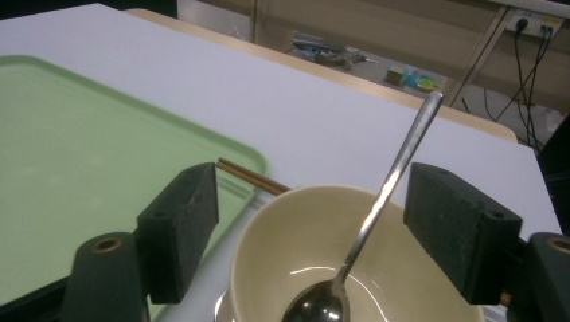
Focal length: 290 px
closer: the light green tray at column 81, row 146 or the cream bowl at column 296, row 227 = The cream bowl.
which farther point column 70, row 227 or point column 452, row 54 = Point column 452, row 54.
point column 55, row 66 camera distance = 36.0 cm.
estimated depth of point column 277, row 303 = 18.3 cm.
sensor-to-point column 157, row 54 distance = 44.4 cm.
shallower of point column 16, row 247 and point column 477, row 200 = Point column 477, row 200.
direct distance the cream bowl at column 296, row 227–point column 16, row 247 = 18.1 cm.
